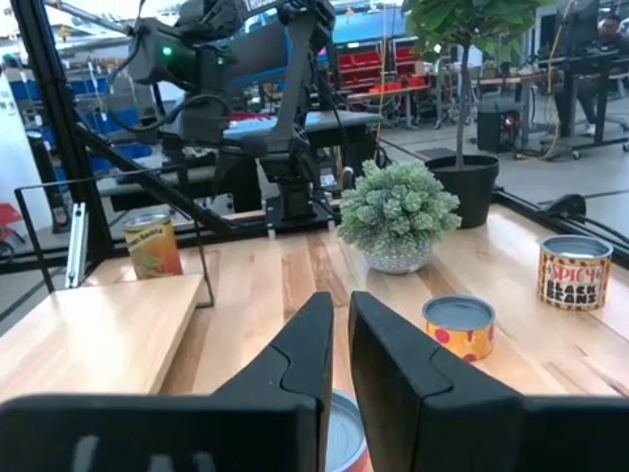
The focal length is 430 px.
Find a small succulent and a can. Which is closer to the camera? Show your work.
Small succulent: at (396, 209), depth ≈ 48.3 cm
Can: at (574, 264), depth ≈ 41.5 cm
Compare the depths: 41.5 < 48.3
Closer to the camera: can
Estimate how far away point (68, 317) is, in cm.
48.3
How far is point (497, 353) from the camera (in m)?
0.379
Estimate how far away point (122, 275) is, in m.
0.660
